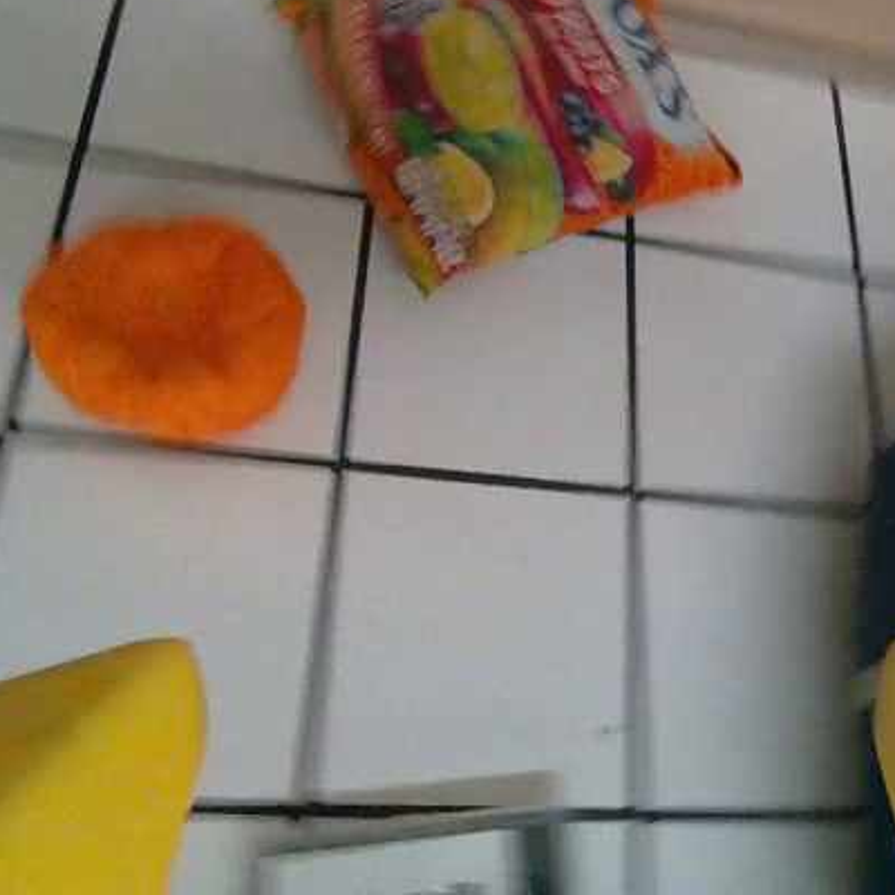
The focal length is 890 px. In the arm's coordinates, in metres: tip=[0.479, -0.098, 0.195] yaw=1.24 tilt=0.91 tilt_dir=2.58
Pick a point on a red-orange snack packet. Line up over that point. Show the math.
Red-orange snack packet: at (509, 90)
Where the gripper would land: (354, 724)
Error right in the picture ≈ 0.033 m
Error up in the picture ≈ 0.205 m
Picture right, in the arm's axes = (cos(yaw), sin(yaw)) = (cos(1.24), sin(1.24)) = (0.325, 0.946)
Picture up, in the arm's axes = (-sin(yaw), cos(yaw)) = (-0.946, 0.325)
Move = error right × picture right + error up × picture up = 0.033 × (0.325, 0.946) + 0.205 × (-0.946, 0.325) = (-0.183, 0.098) m
New position = tip + move = (0.479, -0.098) + (-0.183, 0.098) = (0.296, 0.000) m
Length of the move = √((-0.183)² + 0.098²) = 0.208 m
Lined up to begin with (within 0.02 m)? 0.208 ≥ 0.02, so no
